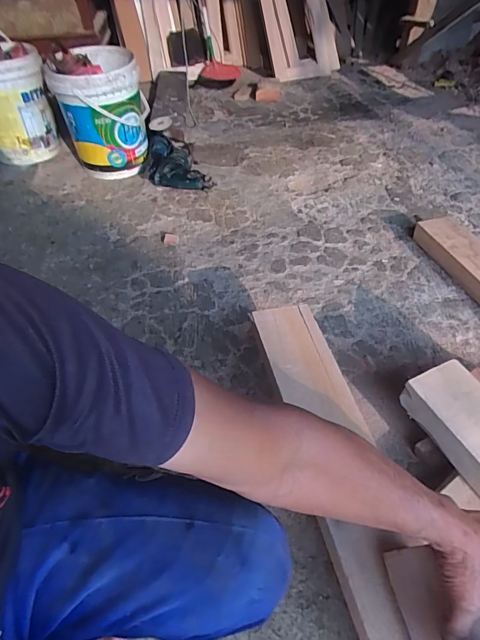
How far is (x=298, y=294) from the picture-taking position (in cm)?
111.9

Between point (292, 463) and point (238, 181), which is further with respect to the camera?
point (238, 181)

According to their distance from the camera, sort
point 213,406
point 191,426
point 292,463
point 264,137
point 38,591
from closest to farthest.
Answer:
point 191,426
point 213,406
point 292,463
point 38,591
point 264,137

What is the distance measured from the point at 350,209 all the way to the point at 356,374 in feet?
2.31

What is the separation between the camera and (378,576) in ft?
1.75

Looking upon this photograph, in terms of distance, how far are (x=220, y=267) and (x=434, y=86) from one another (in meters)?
1.86

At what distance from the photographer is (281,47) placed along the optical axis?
2.23 meters

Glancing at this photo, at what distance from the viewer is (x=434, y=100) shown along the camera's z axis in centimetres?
208.1

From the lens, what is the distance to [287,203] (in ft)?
4.74

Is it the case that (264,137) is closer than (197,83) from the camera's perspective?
Yes

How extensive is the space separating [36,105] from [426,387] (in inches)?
63.50

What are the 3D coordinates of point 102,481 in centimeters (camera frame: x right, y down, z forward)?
(-15.3, 17.9, 45.1)

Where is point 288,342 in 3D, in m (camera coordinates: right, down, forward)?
(0.094, 0.044, 0.788)

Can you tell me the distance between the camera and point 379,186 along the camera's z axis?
150.1 centimetres

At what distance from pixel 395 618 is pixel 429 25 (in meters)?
2.69

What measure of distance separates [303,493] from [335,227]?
3.644ft

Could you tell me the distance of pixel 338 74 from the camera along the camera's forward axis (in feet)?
7.53

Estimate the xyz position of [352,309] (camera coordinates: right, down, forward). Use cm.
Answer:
(29.6, -2.9, 107.2)

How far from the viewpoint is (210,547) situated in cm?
38.7

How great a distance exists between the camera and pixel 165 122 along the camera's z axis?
1587mm

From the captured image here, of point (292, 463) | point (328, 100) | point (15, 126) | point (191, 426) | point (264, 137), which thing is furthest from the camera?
point (328, 100)

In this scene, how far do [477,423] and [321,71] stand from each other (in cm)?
235.2

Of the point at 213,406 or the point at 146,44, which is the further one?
the point at 146,44
